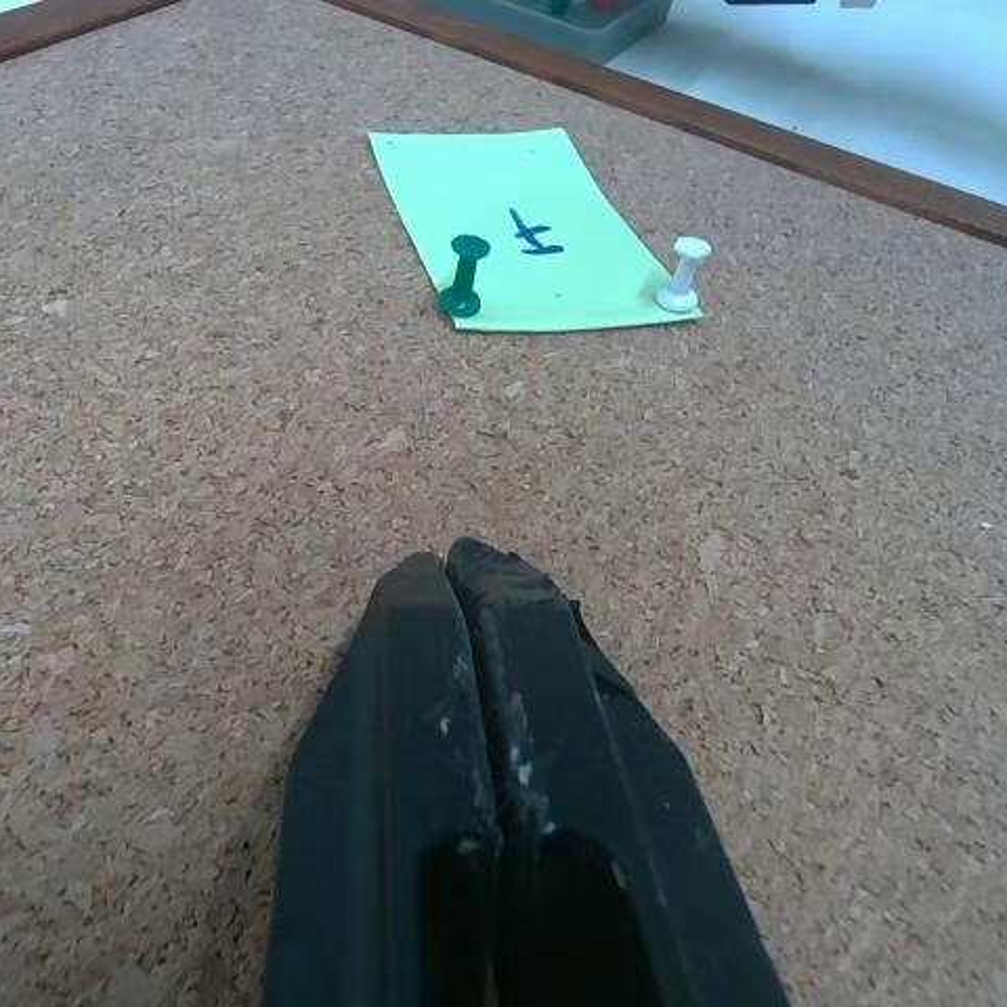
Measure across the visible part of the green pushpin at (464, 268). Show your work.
Physical span ~ 1.4 cm
Edge pixels: (456, 318), (471, 236)
Apparent span = sqrt((471 - 456)**2 + (318 - 236)**2) = 83 px
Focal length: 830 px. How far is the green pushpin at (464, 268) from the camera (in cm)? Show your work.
Depth = focal length * physical span / apparent span = 830 * 1.4 / 83 = 14.0 cm
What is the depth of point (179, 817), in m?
0.086
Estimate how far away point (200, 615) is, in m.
0.102
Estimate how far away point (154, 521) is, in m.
0.110
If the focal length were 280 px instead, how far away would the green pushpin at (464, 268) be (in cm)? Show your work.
Depth = focal length * physical span / apparent span = 280 * 1.4 / 83 = 4.7 cm
